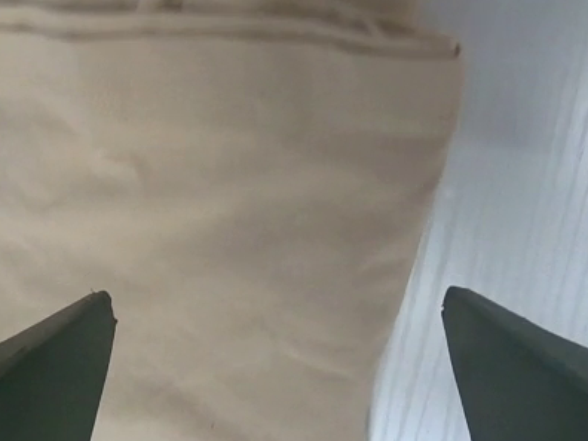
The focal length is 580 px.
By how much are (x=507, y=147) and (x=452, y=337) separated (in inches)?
4.11

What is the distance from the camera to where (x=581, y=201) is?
0.22 meters

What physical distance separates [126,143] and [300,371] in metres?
0.12

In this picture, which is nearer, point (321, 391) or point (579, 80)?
point (579, 80)

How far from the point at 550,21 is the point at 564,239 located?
0.268 ft

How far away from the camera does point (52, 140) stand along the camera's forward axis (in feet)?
0.84

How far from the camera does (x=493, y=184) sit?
22.7 centimetres

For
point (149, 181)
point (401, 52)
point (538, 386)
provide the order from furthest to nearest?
point (149, 181), point (401, 52), point (538, 386)

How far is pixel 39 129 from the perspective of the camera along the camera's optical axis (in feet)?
0.85

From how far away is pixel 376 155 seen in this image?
0.712 feet

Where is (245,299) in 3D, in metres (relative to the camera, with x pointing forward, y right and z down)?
(0.250, -0.021, 0.034)

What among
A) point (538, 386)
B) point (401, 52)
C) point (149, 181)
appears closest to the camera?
point (538, 386)

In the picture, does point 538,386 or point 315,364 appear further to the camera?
point 315,364

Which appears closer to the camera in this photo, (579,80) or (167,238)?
(579,80)

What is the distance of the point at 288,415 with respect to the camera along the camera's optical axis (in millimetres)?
263

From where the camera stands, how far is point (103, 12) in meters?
0.24

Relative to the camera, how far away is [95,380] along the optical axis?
0.13 metres

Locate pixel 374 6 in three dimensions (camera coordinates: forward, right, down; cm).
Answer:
(21.4, 2.9, -7.8)

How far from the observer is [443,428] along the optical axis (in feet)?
0.86

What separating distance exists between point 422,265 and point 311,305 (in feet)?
0.16

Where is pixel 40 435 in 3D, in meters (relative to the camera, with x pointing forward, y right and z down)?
(0.103, -0.047, 0.039)

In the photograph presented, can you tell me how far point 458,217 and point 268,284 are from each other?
83 mm

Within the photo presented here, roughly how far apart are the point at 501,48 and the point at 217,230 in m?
0.13
